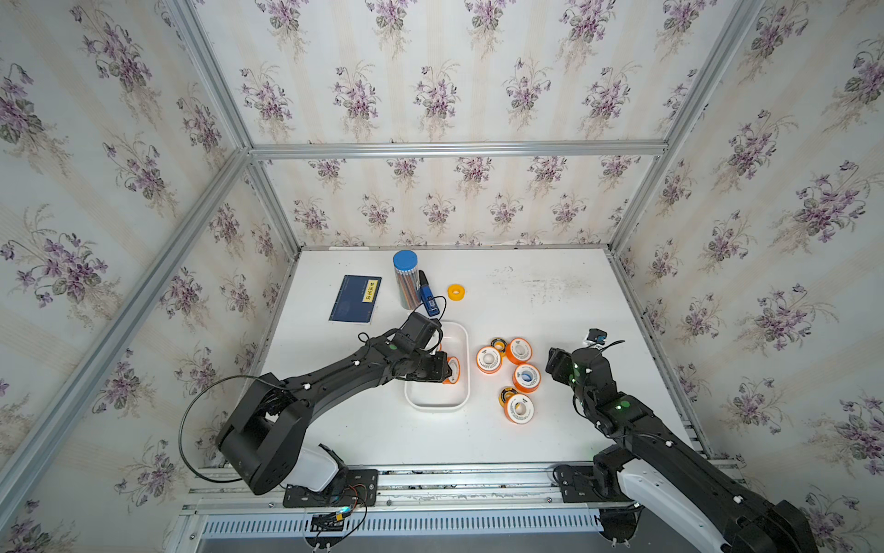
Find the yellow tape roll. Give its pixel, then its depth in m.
(456, 292), 1.103 m
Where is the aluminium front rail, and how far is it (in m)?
(493, 489), 0.760 m
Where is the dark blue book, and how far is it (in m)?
(357, 295), 1.087 m
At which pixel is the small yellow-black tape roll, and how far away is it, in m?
(505, 394), 0.874 m
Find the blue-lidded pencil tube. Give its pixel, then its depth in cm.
(406, 262), 93.5 cm
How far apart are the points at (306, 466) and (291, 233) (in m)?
0.86
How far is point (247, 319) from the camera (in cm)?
99.1
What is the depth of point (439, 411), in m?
0.86
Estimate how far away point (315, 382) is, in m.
0.49
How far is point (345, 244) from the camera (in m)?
1.26
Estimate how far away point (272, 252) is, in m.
1.14
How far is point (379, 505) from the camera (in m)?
0.74
